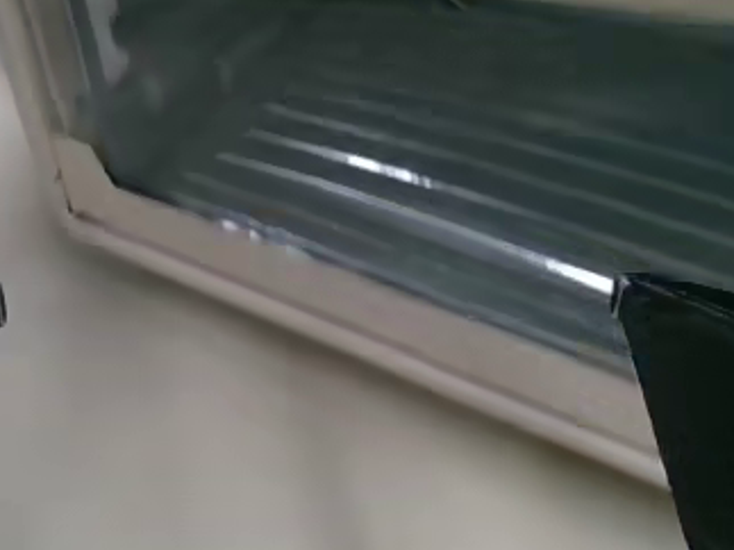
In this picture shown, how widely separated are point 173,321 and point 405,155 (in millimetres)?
92

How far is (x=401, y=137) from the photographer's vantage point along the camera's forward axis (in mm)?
299

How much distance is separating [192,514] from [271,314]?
2.16 inches

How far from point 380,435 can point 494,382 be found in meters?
0.042

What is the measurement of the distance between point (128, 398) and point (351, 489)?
7.0 cm

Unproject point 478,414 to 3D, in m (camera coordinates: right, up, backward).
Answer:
(0.029, -0.037, -0.243)

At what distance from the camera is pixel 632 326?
0.102 meters

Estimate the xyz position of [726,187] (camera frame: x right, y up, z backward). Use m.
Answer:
(0.104, 0.026, -0.271)

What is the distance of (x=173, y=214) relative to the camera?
24.7 centimetres

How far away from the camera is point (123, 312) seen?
0.278 m

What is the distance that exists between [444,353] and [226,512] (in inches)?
2.64

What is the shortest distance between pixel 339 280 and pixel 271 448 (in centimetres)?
4.9

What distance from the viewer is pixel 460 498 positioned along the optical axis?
0.224 m

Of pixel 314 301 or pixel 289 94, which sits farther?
pixel 289 94

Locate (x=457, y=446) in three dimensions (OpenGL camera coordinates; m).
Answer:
(0.023, -0.044, -0.236)

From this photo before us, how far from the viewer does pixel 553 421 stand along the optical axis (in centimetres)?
20.6

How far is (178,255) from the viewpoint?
0.820 ft

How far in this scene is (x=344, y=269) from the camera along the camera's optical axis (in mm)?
226

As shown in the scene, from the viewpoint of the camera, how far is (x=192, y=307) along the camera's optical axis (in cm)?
27.9
